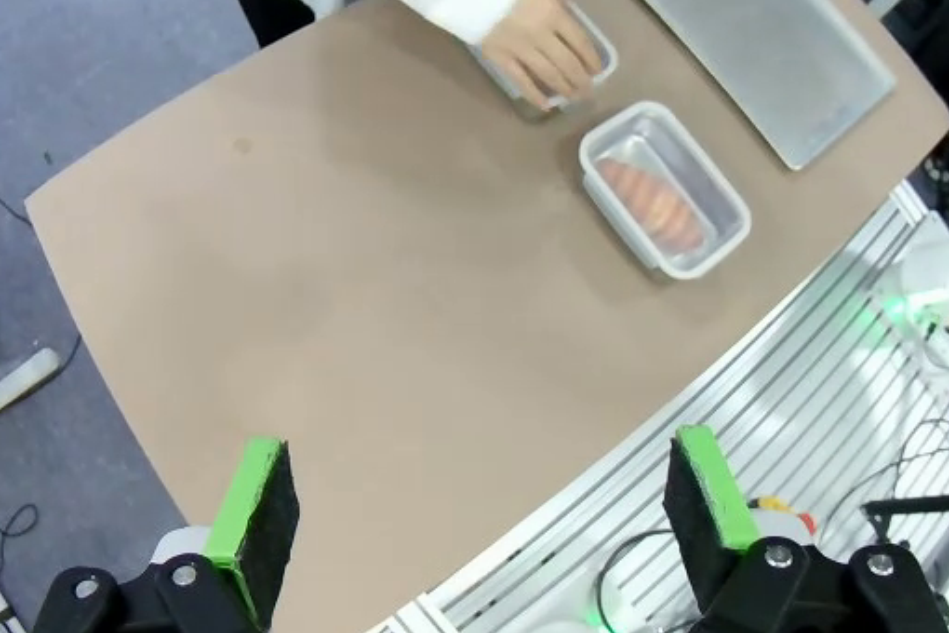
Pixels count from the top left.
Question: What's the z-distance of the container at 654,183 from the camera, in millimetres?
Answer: About 743 millimetres.

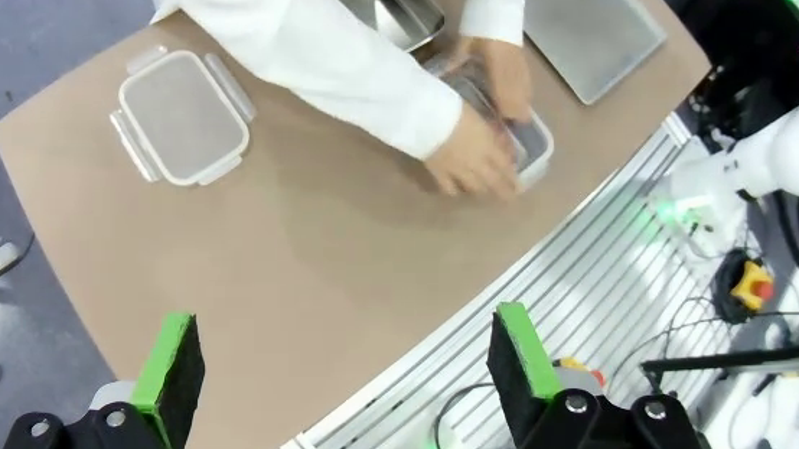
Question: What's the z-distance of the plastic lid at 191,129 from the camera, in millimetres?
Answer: About 693 millimetres.

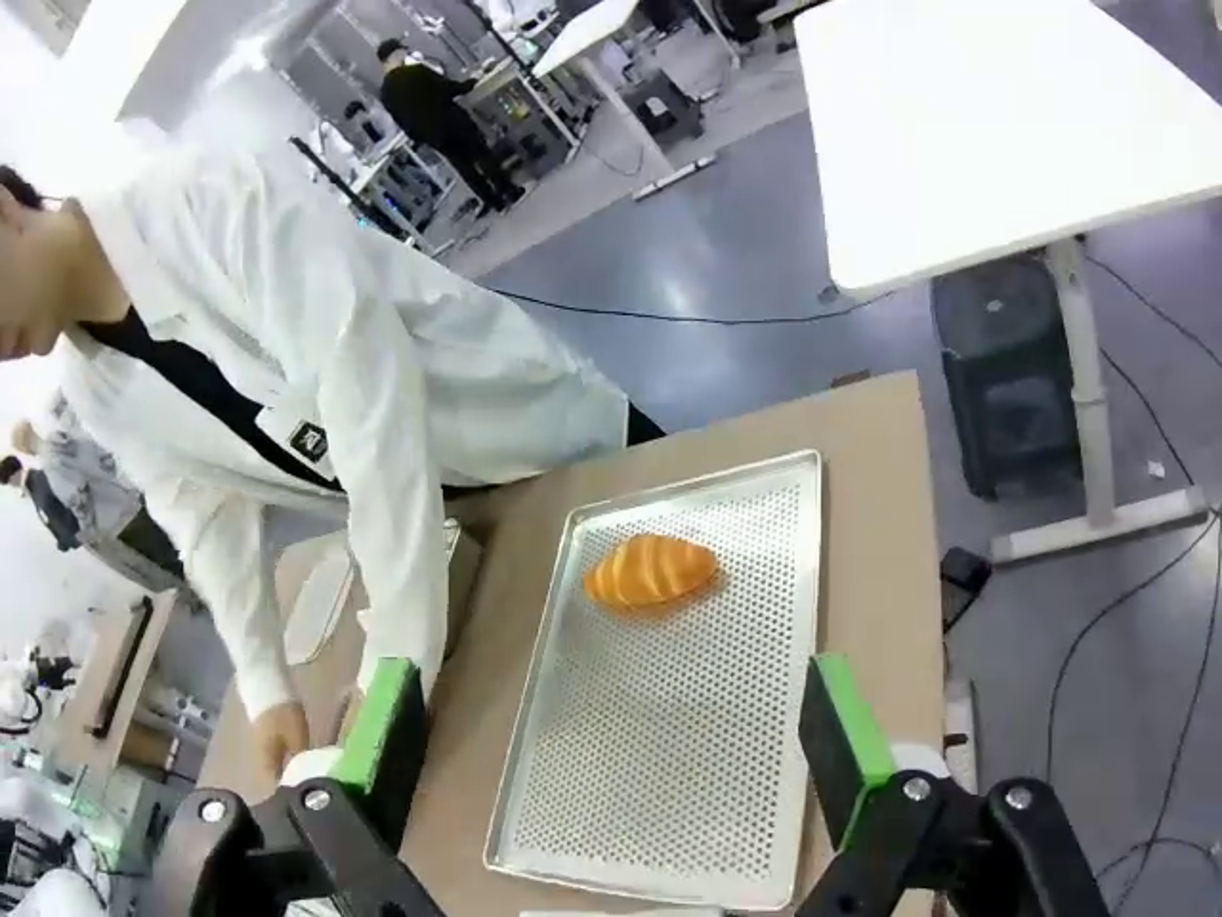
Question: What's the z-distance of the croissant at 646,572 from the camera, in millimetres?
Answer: About 627 millimetres.

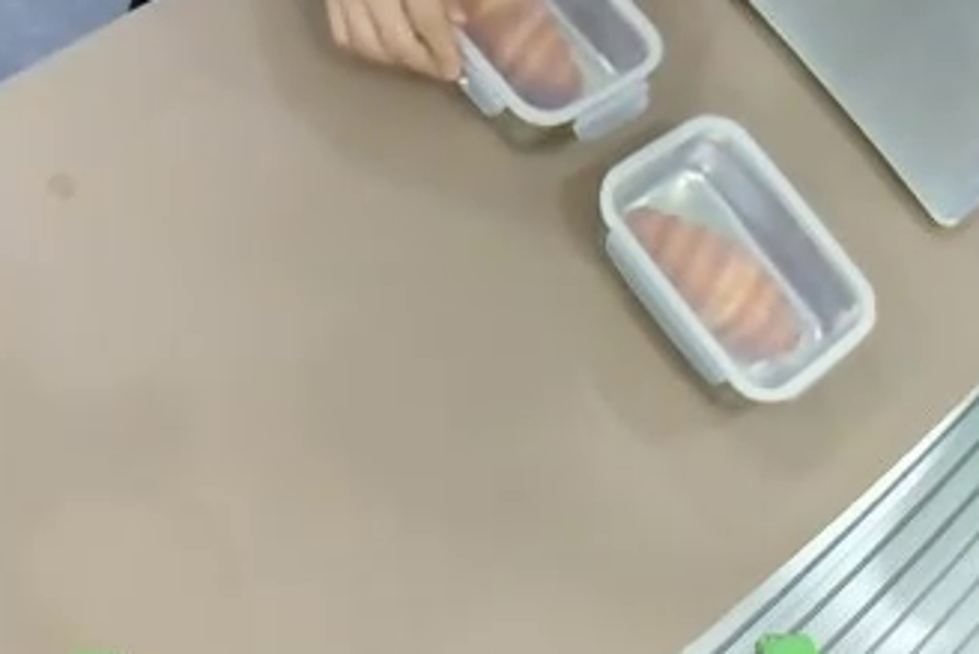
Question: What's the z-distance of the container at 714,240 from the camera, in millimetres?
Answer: About 746 millimetres.

